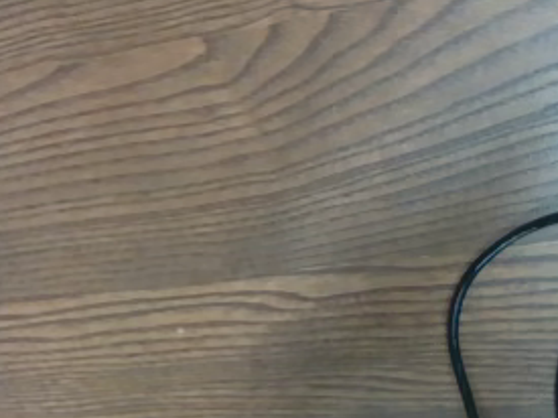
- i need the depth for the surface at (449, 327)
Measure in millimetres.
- Roughly 295 millimetres.
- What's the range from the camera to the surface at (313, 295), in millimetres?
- Roughly 323 millimetres.
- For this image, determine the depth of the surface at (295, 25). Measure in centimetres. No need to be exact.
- Roughly 33 centimetres.
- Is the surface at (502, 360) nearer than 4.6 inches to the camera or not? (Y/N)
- N.
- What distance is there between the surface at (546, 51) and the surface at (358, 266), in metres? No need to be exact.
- Roughly 0.13 metres.
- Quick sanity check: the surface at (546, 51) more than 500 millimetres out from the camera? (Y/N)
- N.
